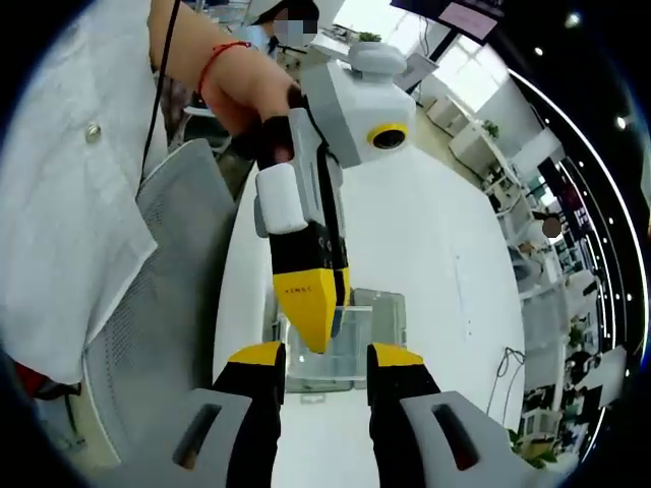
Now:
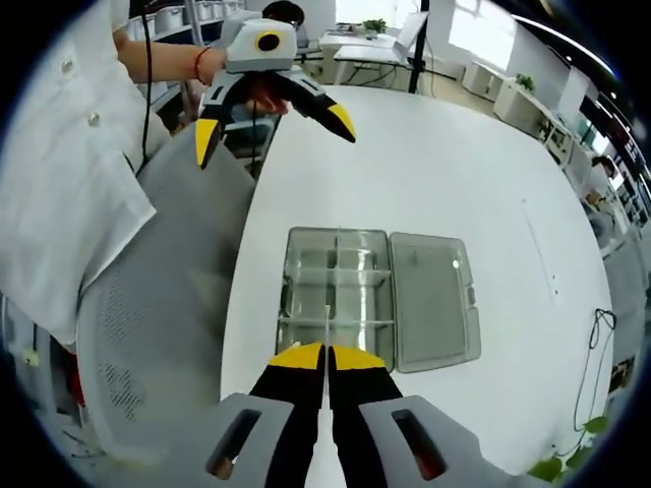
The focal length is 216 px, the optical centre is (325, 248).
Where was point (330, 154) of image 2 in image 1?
hidden
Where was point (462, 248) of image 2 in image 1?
[402, 301]
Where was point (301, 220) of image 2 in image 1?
hidden
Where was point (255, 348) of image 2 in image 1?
hidden
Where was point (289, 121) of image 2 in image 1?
hidden
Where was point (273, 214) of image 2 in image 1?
[253, 248]
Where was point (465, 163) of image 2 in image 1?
[416, 218]
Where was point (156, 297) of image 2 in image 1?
[154, 332]
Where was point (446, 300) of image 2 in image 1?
[385, 339]
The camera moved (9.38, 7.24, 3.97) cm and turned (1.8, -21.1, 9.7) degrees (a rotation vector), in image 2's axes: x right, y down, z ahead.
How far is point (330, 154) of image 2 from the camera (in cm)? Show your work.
Match in image 1: hidden, so can't triangulate
Estimated depth ≈ 38.3 cm
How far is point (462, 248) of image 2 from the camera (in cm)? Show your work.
Match in image 1: (402, 301)
Lens distortion: too large to triangulate
Estimated depth ≈ 25.1 cm
